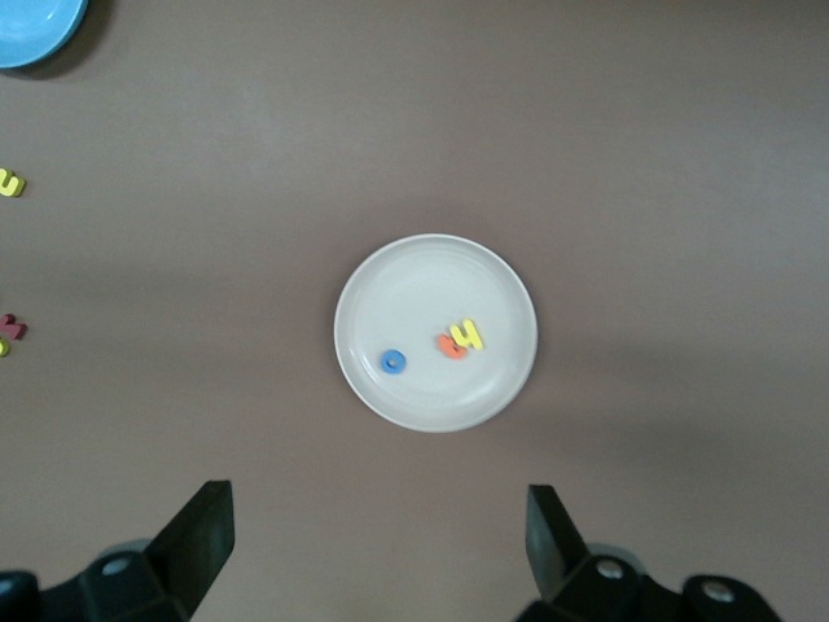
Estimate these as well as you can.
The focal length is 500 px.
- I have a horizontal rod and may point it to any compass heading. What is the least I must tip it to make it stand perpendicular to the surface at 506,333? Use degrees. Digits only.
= 73
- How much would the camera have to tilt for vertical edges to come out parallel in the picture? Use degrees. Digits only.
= 78
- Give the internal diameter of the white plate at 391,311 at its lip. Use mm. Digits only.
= 190
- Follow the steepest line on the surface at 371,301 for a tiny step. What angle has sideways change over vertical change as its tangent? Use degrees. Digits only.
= 76
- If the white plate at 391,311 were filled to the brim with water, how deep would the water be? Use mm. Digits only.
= 19
